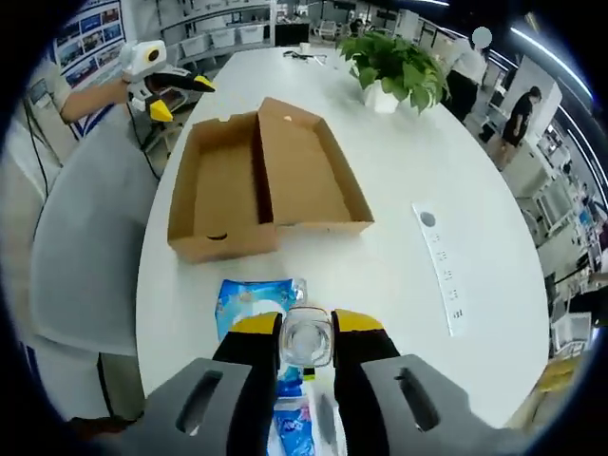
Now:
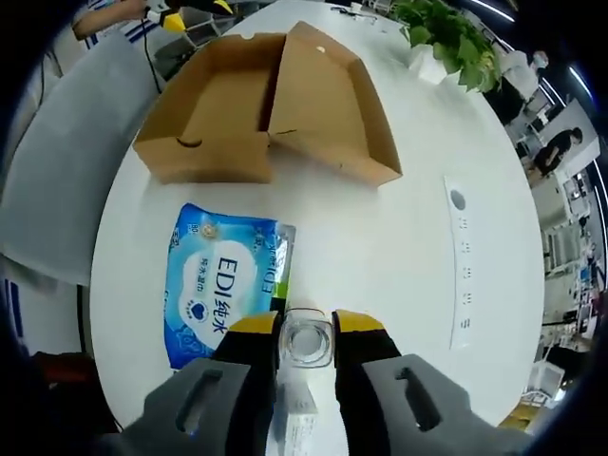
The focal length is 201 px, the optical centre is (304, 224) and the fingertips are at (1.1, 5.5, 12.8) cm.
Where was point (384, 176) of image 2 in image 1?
[362, 226]
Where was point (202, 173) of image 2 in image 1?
[228, 254]
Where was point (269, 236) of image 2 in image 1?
[290, 291]
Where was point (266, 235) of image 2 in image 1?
[288, 290]
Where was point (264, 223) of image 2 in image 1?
[286, 283]
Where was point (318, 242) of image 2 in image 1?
[324, 286]
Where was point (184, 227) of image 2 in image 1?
[226, 297]
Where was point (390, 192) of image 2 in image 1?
[370, 233]
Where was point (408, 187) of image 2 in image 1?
[383, 225]
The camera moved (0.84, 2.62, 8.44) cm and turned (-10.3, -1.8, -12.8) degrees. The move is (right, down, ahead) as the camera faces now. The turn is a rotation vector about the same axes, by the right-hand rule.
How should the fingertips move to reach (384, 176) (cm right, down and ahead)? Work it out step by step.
Same point in image 1: (362, 226)
Lens distortion: too large to triangulate
Depth ~ 21.9 cm
Right of the camera ~ 9.4 cm
Down from the camera ~ -5.7 cm
Offset = (right, down, depth) - fingertips = (9.4, -5.7, 21.9) - (1.1, 5.5, 12.8) = (8.3, -11.2, 9.1) cm
Would the fingertips close on that exact spot? no
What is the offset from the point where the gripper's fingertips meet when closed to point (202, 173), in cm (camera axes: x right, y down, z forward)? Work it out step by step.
Same point in image 1: (228, 254)
Lens distortion: too large to triangulate
Depth ~ 20.7 cm
Right of the camera ~ -11.9 cm
Down from the camera ~ -6.0 cm
Offset = (right, down, depth) - fingertips = (-11.9, -6.0, 20.7) - (1.1, 5.5, 12.8) = (-13.0, -11.5, 7.9) cm
Would the fingertips close on that exact spot? no
